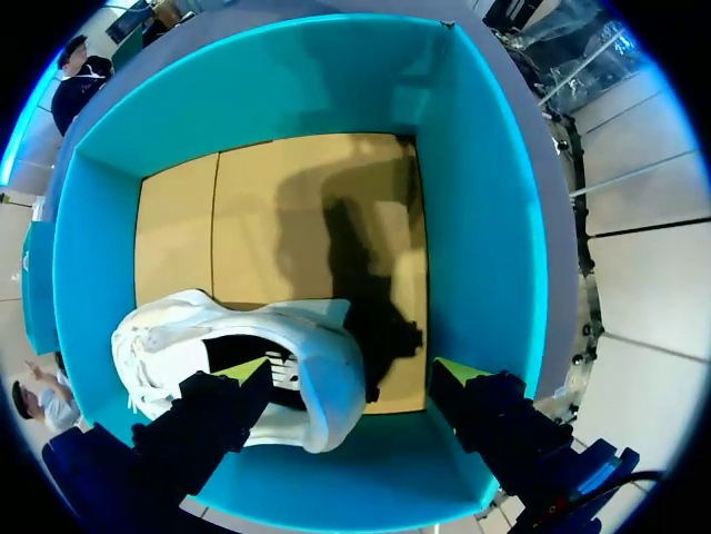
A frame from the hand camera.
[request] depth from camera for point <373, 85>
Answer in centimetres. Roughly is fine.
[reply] 14 cm or so.
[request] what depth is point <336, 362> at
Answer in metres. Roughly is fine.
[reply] The depth is 0.11 m.
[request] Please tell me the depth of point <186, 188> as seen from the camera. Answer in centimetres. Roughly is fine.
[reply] I'd estimate 21 cm.
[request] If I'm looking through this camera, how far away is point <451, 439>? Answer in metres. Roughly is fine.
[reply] About 0.13 m.
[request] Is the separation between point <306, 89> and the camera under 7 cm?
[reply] no
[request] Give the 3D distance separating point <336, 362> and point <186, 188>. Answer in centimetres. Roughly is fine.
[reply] It comes to 25 cm.
